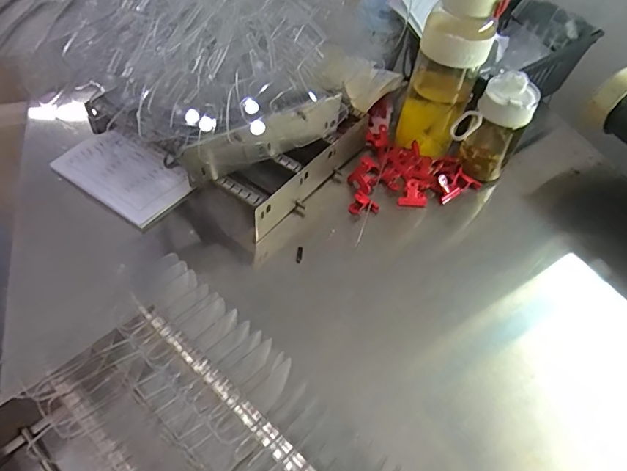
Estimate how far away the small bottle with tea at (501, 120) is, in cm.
62.1
